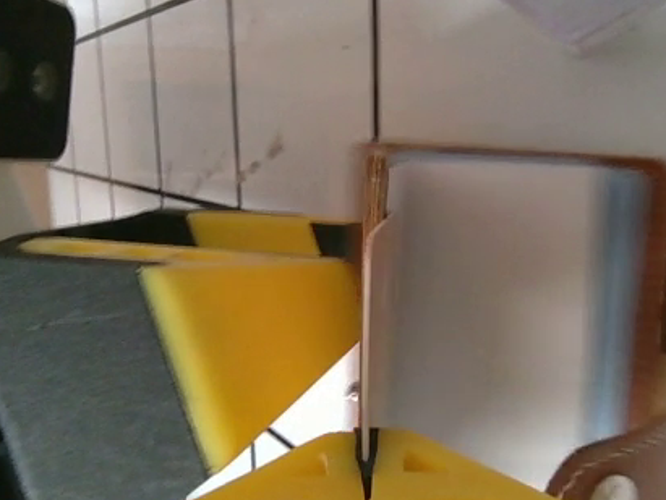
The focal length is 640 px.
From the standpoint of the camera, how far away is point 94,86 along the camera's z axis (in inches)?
17.96

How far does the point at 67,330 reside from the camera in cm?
10.7

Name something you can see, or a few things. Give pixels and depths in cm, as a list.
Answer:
- card holder [660, 275]: 13.3 cm
- pale grey credit card [501, 308]: 16.7 cm

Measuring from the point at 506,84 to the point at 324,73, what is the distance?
8.2 centimetres

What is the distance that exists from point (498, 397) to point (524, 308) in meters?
0.027

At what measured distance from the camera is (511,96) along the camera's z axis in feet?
0.520

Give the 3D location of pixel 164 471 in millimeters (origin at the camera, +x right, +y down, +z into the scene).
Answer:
(-28, 36, 107)

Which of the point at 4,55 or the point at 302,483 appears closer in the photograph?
the point at 302,483

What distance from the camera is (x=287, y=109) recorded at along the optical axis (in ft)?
0.810

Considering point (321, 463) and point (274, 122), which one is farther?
point (274, 122)

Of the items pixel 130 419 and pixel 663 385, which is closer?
pixel 130 419

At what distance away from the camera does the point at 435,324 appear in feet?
0.614

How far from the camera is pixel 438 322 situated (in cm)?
18.6

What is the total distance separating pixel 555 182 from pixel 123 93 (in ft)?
1.068

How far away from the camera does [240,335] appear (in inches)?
4.23

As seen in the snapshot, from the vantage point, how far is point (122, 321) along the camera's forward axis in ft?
0.342

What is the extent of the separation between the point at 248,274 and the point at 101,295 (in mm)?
24

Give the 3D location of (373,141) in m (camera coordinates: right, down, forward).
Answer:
(0.013, -0.035, 0.206)
